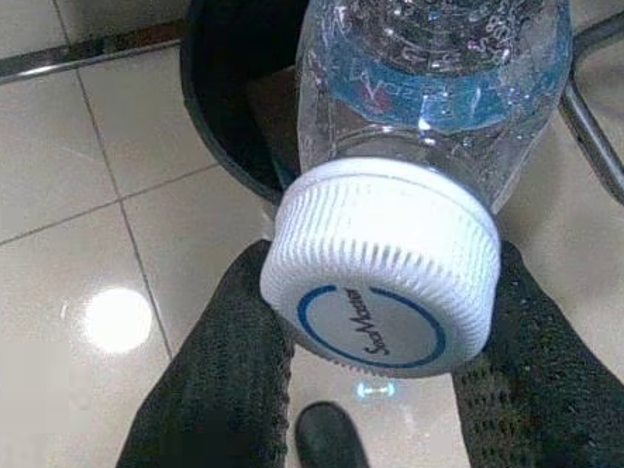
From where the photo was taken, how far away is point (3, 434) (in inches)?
24.18

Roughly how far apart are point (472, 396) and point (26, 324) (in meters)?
0.658

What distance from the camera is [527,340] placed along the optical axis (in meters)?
0.066

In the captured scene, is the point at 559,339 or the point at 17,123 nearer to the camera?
the point at 559,339

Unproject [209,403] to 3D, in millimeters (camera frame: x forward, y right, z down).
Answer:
(64, -11, 19)

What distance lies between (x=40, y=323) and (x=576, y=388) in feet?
2.194

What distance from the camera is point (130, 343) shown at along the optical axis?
633 millimetres

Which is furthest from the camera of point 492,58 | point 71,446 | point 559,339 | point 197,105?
point 71,446

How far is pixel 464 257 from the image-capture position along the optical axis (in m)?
0.065

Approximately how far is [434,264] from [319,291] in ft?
0.048

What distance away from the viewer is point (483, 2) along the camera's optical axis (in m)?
0.101

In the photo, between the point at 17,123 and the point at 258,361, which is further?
the point at 17,123

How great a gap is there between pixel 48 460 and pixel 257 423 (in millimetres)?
649

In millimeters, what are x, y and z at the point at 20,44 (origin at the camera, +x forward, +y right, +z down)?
(681, -349, -227)

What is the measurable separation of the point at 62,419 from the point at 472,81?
25.27 inches

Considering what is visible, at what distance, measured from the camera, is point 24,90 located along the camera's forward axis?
0.674 m

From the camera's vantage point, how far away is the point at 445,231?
6.4cm

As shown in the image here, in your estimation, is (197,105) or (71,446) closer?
(197,105)

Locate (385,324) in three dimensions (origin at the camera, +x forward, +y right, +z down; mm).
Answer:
(70, 9, 11)

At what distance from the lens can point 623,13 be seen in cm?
68.7

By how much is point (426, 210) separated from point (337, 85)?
46mm

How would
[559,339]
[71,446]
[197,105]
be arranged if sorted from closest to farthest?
[559,339]
[197,105]
[71,446]

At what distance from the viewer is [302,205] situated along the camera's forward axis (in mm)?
71
